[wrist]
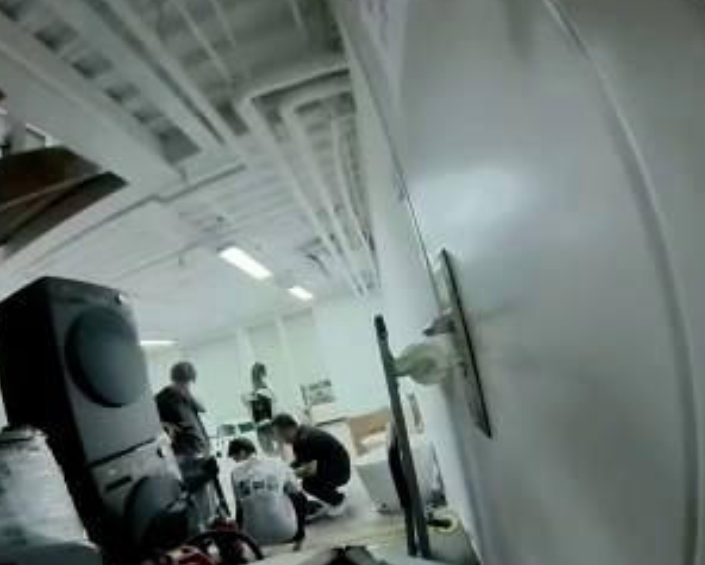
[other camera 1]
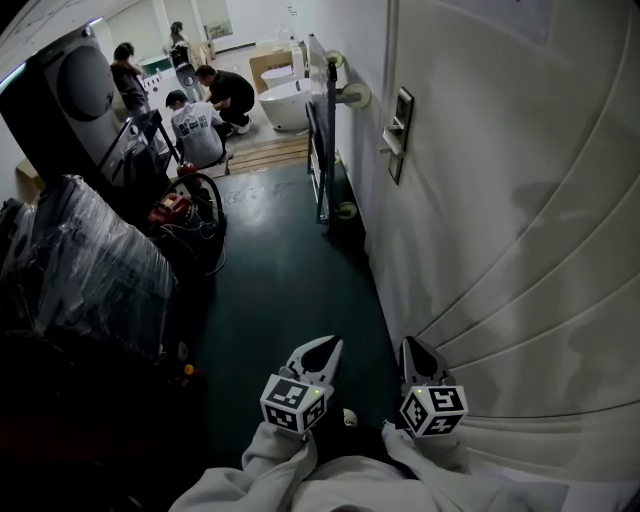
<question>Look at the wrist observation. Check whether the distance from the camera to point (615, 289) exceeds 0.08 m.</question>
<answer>Yep.</answer>
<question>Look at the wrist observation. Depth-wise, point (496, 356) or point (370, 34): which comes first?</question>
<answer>point (496, 356)</answer>
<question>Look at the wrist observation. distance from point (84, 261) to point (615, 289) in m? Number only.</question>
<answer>3.600</answer>
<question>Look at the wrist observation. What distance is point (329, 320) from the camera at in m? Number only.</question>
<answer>6.021</answer>
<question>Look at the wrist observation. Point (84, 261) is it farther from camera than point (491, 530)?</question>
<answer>Yep.</answer>
